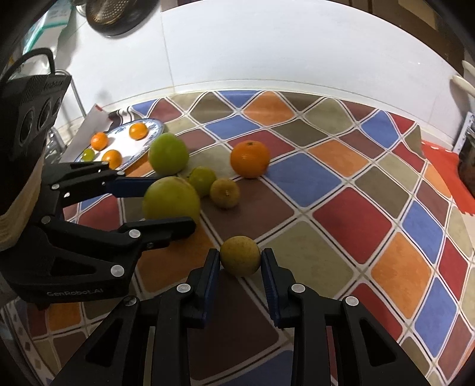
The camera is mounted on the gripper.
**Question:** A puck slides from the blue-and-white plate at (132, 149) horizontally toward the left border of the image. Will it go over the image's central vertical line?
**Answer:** no

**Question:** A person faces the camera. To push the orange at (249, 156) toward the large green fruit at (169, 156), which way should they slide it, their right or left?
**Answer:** right

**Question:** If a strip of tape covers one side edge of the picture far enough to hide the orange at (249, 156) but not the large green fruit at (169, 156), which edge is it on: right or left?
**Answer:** right

